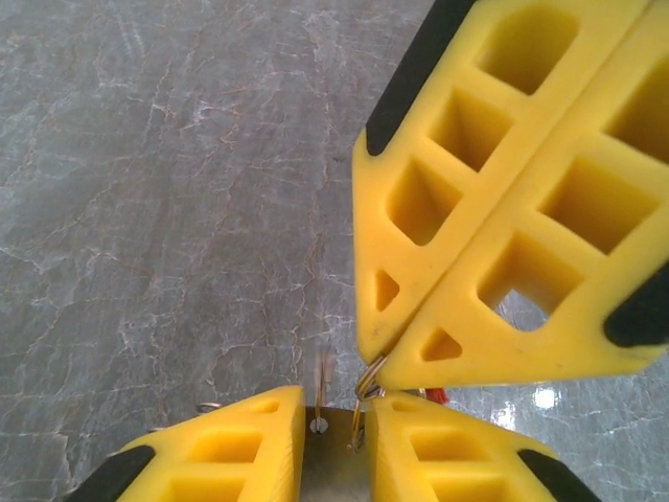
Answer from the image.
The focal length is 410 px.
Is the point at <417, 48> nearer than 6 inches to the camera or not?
Yes.
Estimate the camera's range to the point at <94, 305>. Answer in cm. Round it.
19 centimeters.
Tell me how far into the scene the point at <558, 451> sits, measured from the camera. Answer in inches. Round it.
Approximately 7 inches.
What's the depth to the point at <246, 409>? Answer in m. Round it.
The camera is 0.08 meters from the point at <246, 409>.
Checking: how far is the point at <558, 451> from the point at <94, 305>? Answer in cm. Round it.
22 centimeters
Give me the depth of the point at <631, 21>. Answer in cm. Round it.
Roughly 5 centimeters from the viewpoint.
